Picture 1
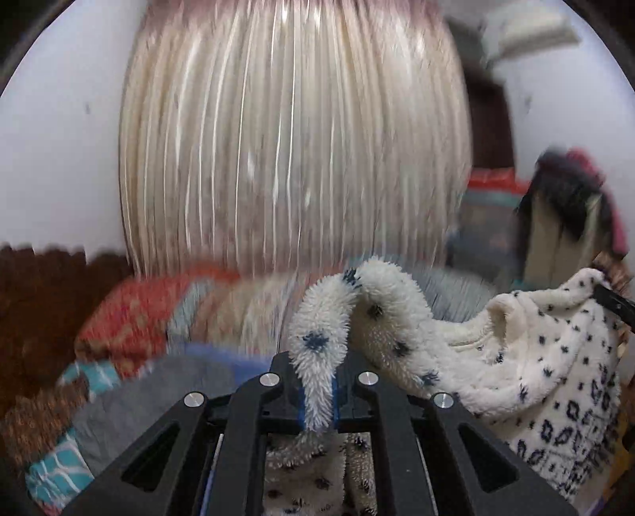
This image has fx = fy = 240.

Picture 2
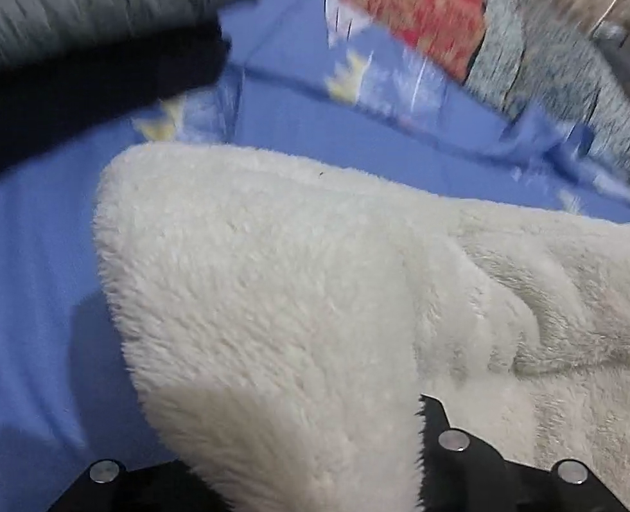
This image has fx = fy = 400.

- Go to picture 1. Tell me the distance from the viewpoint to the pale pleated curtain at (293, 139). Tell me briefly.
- Close to 1.202 m.
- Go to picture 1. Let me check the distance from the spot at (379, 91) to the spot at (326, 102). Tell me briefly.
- Roughly 0.347 m.
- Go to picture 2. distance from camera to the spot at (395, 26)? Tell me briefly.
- It's 0.509 m away.
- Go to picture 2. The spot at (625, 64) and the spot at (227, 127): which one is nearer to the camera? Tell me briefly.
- Pretty sure it's the spot at (227, 127).
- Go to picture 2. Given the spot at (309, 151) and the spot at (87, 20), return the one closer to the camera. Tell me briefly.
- Pretty sure it's the spot at (87, 20).
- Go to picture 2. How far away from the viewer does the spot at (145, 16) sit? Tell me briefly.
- Roughly 0.258 m.
